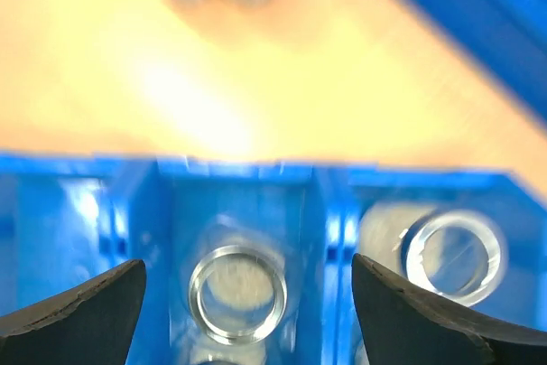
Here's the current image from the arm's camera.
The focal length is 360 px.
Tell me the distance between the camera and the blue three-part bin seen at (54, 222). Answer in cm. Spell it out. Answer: Thirty-five centimetres
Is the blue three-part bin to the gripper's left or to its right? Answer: Left
